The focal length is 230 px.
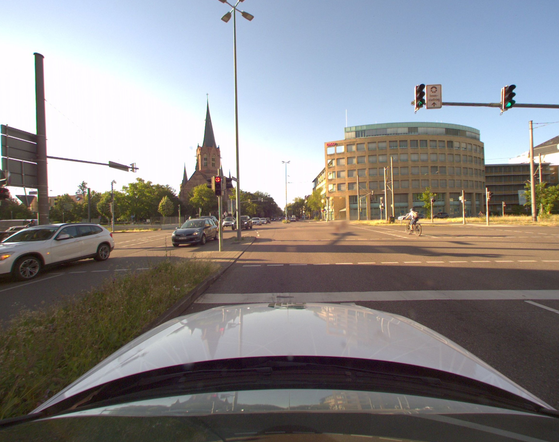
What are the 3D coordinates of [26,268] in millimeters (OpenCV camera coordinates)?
(-7046, 1288, 6722)

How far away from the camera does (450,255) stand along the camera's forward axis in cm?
803

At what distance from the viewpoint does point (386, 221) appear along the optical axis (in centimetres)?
2986

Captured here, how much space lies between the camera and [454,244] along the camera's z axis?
10604mm

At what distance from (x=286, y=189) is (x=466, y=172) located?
5210 centimetres

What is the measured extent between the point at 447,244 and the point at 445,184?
64.2m

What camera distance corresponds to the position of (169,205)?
56998 mm

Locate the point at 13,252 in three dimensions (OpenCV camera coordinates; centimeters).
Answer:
(-731, 84, 664)

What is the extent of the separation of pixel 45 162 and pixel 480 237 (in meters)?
25.8

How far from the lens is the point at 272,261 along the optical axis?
7789mm

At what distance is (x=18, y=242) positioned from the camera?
7.44 meters

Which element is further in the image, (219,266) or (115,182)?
(115,182)

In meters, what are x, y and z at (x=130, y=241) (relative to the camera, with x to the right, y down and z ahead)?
(-11.08, 1.49, 17.78)

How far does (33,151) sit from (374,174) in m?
63.1

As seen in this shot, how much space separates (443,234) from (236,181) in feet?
44.0

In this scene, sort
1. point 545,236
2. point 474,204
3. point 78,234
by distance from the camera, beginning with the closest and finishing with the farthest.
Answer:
point 78,234 → point 545,236 → point 474,204

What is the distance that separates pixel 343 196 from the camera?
66.9 m

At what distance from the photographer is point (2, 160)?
42.2ft

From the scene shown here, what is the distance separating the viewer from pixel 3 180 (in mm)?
10707

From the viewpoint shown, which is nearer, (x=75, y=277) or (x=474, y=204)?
(x=75, y=277)

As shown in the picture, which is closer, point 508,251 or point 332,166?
point 508,251

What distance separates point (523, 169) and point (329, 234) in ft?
320

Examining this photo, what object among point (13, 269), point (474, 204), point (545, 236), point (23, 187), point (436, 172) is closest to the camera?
point (13, 269)
